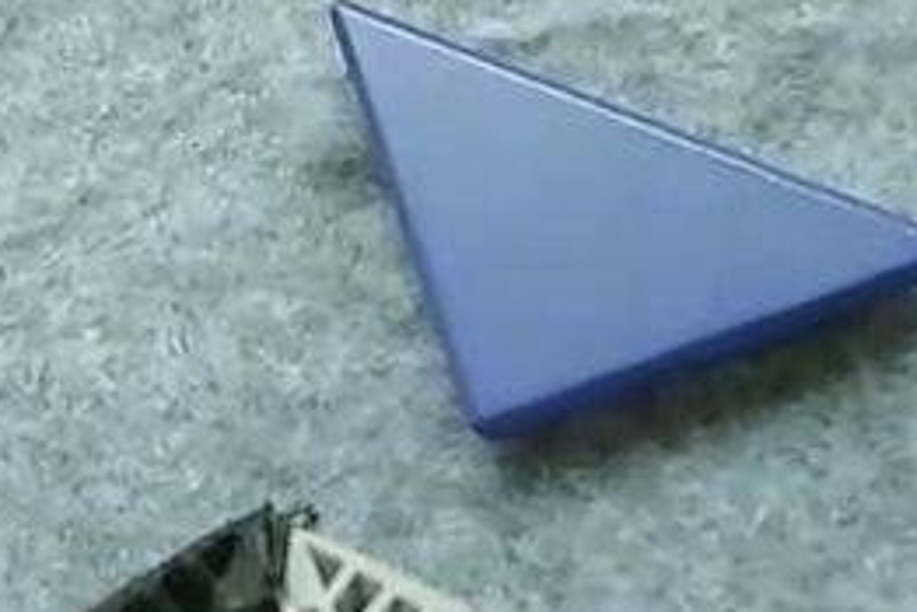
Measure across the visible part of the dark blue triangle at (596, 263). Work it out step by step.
Real span ≈ 3.0 cm
Edges: (535, 423), (651, 123)
Span in the image = sqrt((651 - 535)^2 + (423 - 123)^2) = 322 px
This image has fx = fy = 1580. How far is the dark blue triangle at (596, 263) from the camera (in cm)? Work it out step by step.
Distance from the camera = focal length * real span / span in the image = 1580 * 3.0 / 322 = 14.7 cm
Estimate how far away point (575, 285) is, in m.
0.146
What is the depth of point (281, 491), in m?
0.158
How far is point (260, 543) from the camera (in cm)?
13.0
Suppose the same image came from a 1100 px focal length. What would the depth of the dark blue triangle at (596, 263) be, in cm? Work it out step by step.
Distance from the camera = focal length * real span / span in the image = 1100 * 3.0 / 322 = 10.2 cm
